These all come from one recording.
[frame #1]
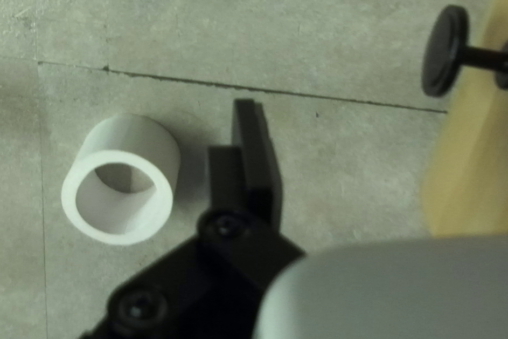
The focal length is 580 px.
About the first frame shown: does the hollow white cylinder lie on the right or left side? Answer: left
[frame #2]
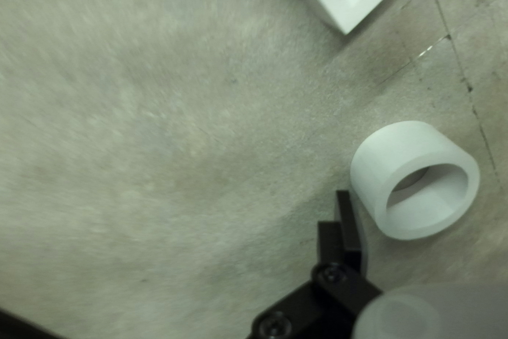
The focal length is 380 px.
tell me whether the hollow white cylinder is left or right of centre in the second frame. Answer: right
